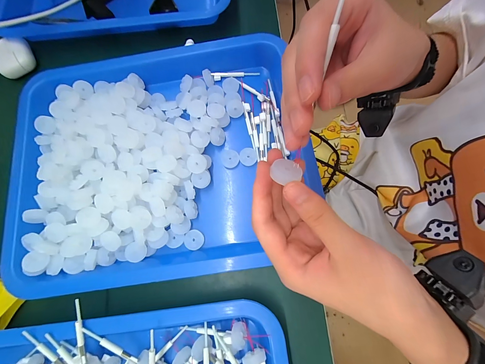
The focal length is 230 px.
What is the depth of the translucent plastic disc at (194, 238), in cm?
24.4
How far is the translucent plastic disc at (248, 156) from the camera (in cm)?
26.0
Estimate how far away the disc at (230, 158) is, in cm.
26.2
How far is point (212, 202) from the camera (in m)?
0.23
